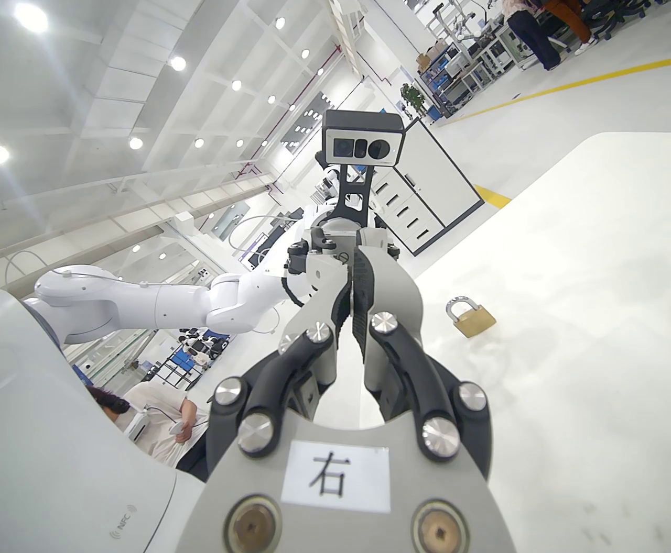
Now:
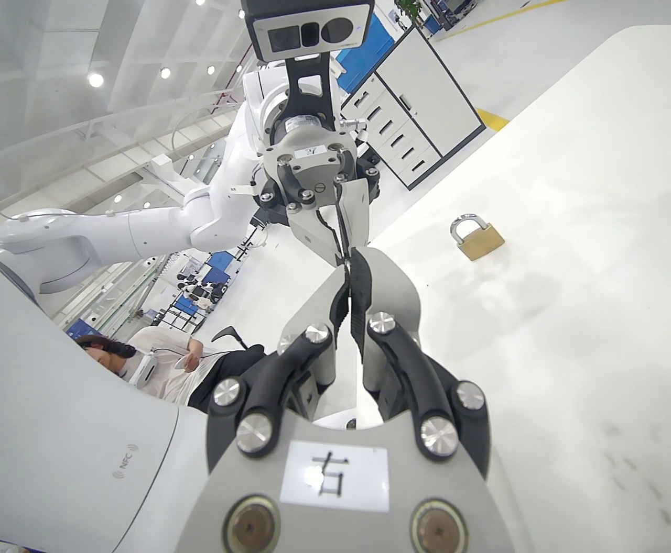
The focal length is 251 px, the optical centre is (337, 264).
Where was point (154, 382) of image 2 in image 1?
[143, 443]
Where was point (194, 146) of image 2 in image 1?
[216, 206]
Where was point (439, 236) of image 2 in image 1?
[438, 312]
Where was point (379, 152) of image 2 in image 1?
[386, 221]
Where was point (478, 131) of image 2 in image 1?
[478, 205]
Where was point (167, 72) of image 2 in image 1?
[201, 142]
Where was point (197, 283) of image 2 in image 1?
[198, 336]
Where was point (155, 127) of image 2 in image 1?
[183, 187]
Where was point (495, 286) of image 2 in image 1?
[489, 365]
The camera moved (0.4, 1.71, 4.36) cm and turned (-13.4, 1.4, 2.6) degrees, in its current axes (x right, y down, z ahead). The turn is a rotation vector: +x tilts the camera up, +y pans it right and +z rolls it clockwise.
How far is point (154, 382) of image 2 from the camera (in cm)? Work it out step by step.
Same point in image 1: (143, 443)
Lens distortion: too large to triangulate
Estimated depth ≈ 121.1 cm
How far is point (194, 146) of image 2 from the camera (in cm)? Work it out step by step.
Same point in image 1: (216, 206)
Lens distortion: too large to triangulate
Estimated depth ≈ 560.3 cm
